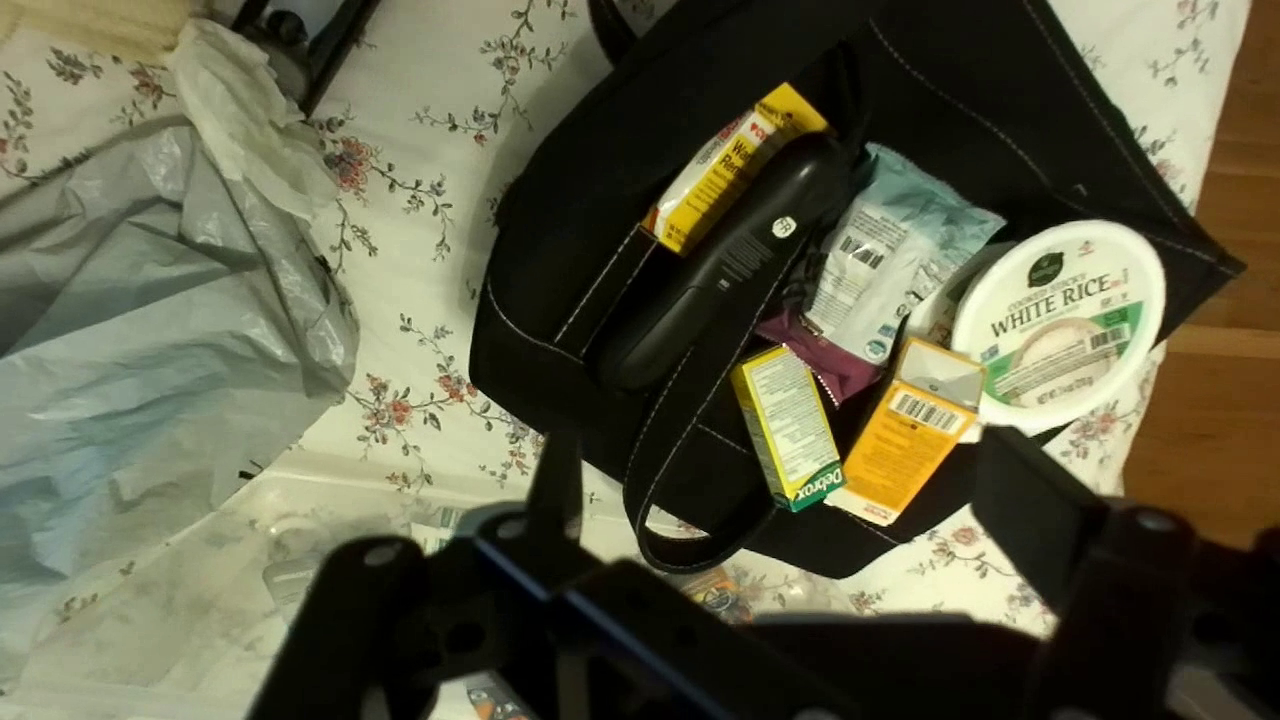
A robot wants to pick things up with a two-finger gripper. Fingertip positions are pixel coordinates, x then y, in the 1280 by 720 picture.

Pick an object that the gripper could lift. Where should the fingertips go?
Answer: [[842, 389], [973, 415]]

